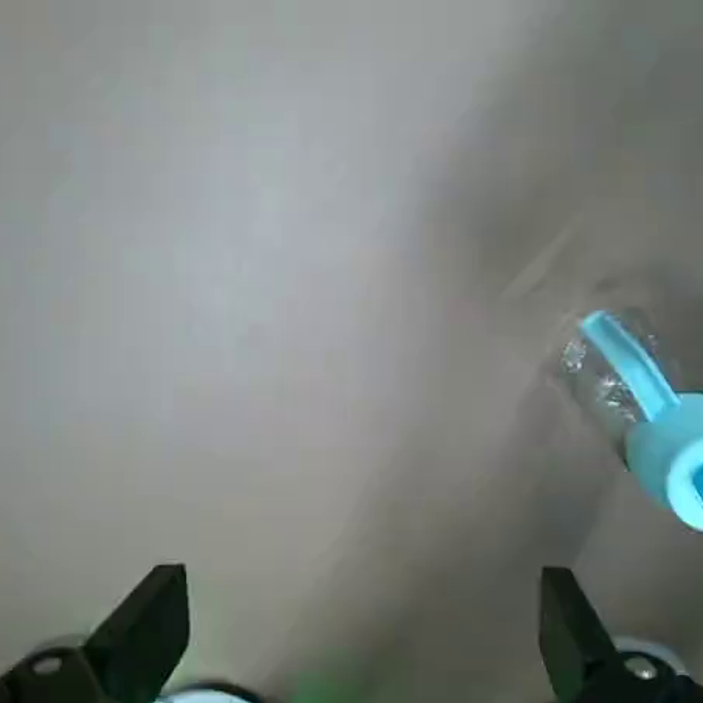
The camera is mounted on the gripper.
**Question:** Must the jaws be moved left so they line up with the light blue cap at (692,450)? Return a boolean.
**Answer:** false

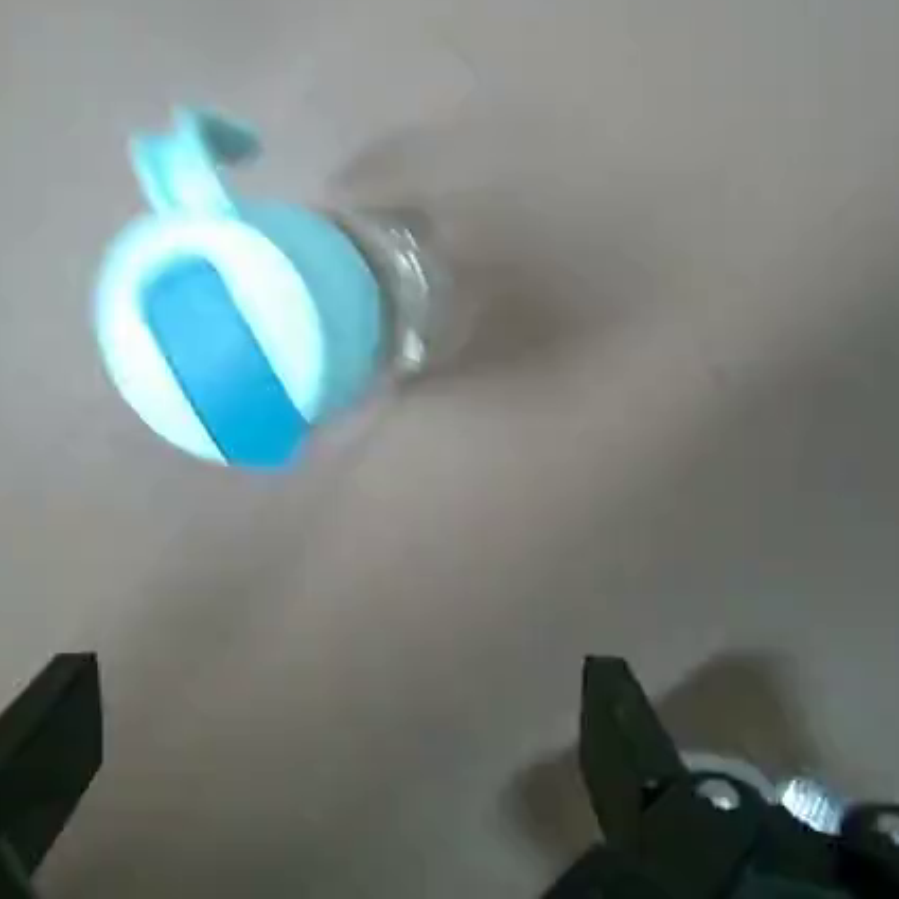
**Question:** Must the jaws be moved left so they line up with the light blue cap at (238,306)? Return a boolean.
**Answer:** true

